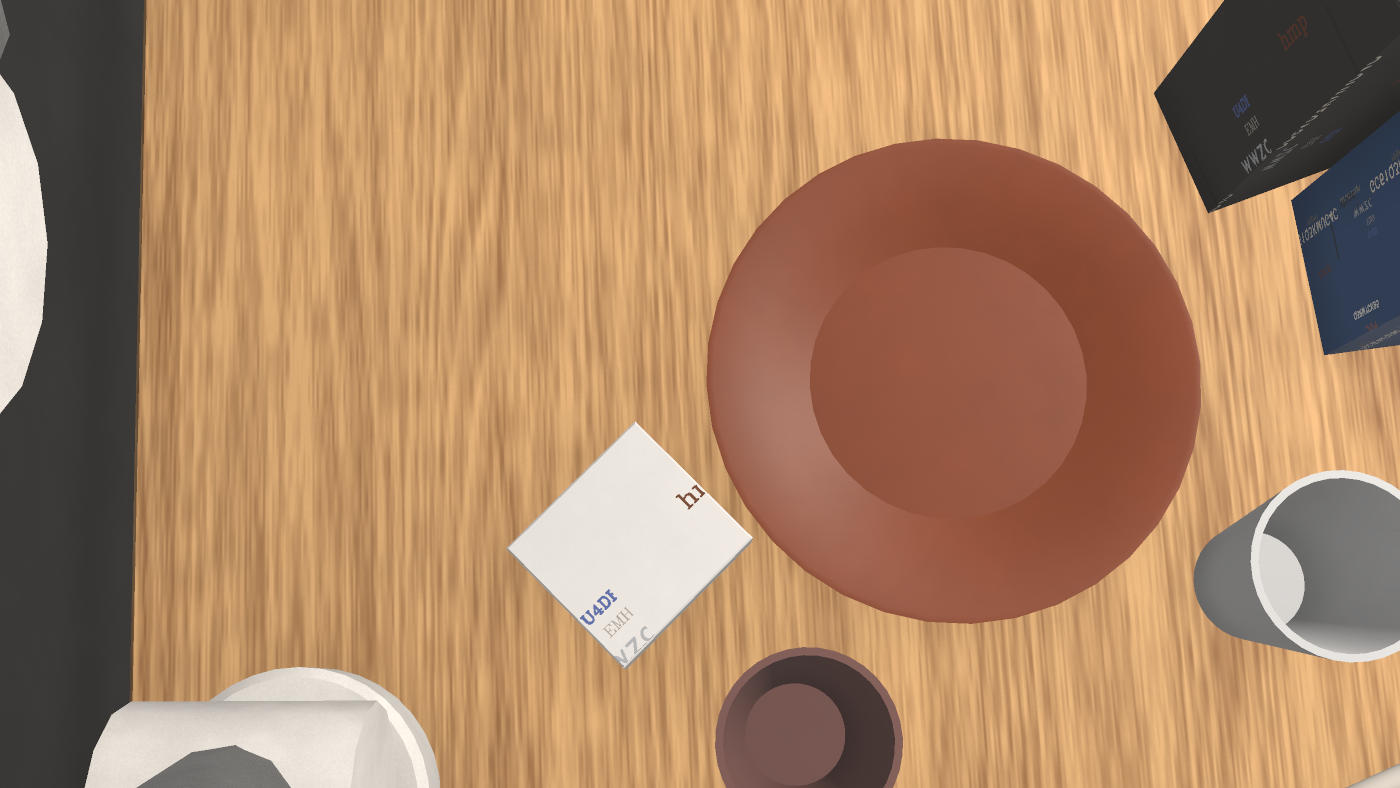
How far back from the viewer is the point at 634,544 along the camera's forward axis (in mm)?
661

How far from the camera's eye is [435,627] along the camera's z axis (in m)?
0.681

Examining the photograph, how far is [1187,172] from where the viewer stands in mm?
718

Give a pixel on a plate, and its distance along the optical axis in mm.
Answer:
(953, 381), 696 mm

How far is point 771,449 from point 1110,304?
6.54 inches

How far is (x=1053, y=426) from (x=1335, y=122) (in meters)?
0.172

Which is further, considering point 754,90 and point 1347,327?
point 754,90

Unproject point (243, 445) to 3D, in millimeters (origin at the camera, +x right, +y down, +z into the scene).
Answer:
(-205, 23, 696)

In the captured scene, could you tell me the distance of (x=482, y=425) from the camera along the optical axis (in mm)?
698

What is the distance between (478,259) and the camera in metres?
0.712

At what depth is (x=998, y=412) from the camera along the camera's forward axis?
0.694m

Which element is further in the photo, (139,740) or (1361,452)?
(1361,452)

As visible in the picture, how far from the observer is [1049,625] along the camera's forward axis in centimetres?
68.0

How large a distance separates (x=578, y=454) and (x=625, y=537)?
53 millimetres

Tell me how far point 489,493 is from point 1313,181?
40.4 cm

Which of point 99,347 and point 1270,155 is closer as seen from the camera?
point 1270,155

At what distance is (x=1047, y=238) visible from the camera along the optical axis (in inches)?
27.63

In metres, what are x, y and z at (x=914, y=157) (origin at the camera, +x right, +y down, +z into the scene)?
(0.097, -0.107, 0.701)
